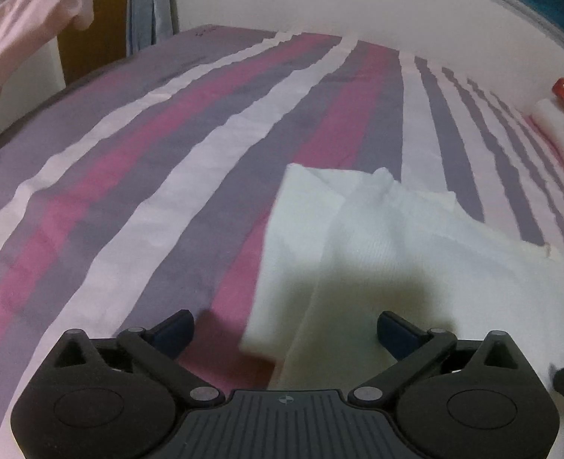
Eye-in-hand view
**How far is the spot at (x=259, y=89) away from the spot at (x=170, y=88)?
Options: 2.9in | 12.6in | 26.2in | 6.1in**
6.1in

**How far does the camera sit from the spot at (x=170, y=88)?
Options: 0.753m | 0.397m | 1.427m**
0.397m

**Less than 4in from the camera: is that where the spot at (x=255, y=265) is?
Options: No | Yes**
No

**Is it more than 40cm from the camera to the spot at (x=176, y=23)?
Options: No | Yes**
Yes

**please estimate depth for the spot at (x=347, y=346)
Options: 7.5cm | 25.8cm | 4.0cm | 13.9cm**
13.9cm

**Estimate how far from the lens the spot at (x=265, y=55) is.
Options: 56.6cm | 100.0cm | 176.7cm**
56.6cm

